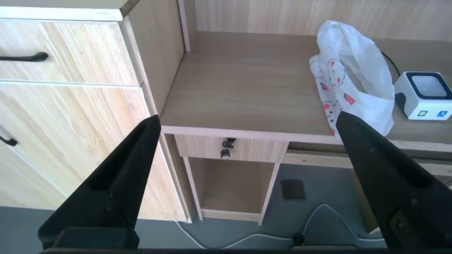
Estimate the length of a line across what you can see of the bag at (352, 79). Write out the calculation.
Physical size ≈ 15.7 cm
Endpoints: (318, 91), (388, 67)
Size in the image = √((388 - 318)² + (91 - 67)²) = 74 px
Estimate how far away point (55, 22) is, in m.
0.339
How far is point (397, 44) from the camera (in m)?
0.700
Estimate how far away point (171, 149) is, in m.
0.585
